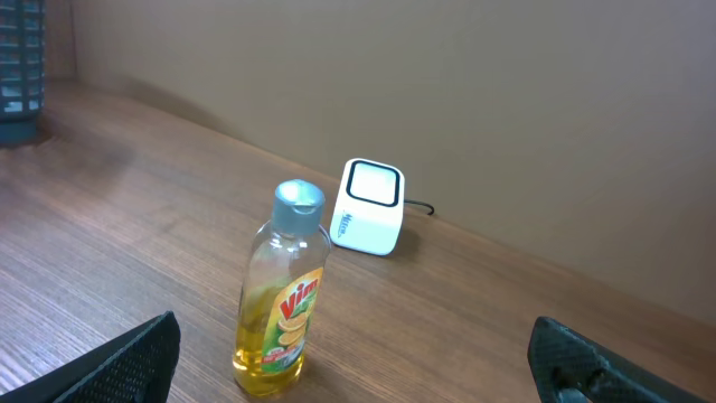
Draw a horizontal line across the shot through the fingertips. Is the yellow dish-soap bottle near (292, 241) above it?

yes

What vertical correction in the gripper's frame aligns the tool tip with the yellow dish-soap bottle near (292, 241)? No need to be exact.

45 mm down

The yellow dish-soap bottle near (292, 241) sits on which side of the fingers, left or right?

left

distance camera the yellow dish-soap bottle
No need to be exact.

~226 mm

